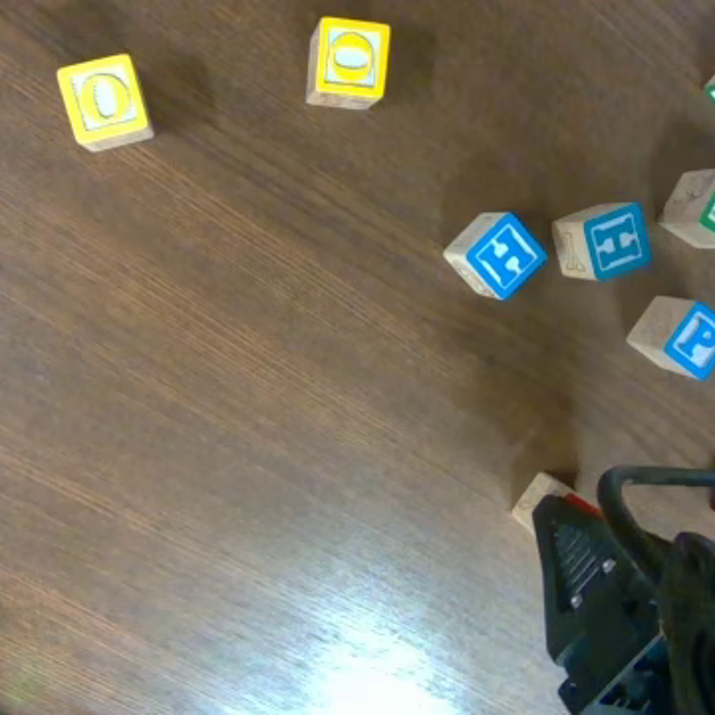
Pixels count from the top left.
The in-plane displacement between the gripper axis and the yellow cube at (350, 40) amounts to 0.02 meters to the right and 0.07 meters up.
